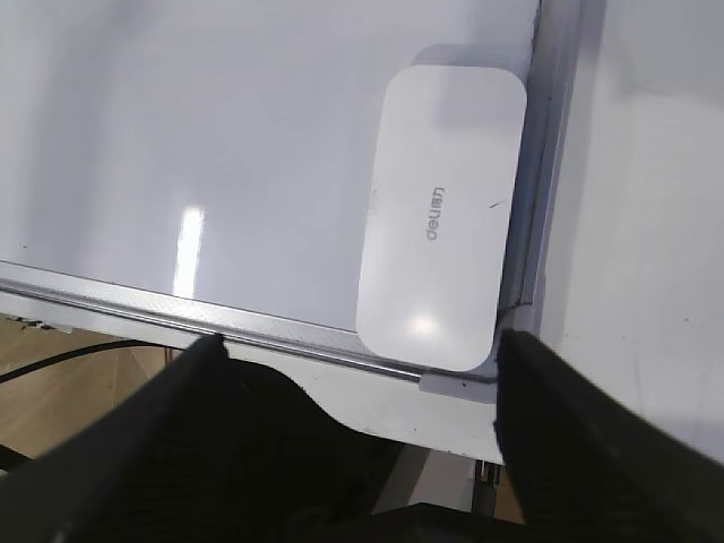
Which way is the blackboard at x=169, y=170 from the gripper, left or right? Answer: left
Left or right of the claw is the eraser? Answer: right
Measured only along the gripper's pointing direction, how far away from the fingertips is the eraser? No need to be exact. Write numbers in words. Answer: five inches
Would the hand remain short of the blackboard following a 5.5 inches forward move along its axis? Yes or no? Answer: yes
